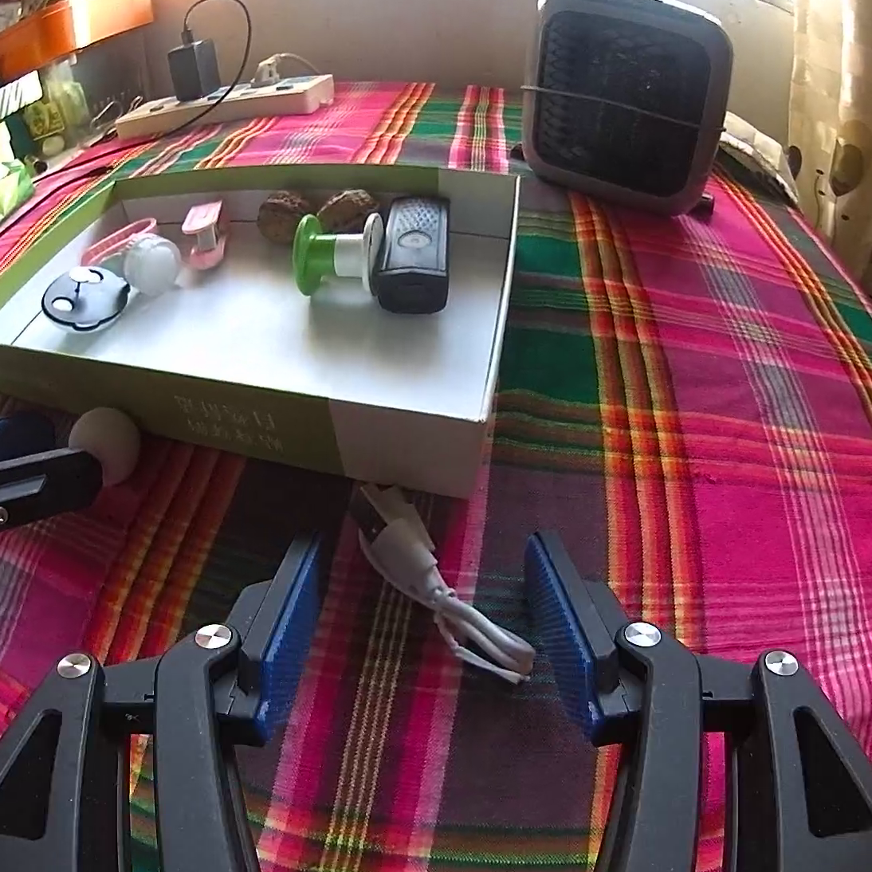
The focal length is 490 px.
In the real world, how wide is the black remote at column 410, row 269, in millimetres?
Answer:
26 millimetres
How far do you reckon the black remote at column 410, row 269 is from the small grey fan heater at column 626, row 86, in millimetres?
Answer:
166 millimetres
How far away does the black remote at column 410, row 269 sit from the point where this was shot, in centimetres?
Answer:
16.9 centimetres
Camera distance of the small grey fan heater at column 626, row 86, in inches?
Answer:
7.8 inches
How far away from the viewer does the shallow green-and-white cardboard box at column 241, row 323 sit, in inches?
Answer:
7.3 inches
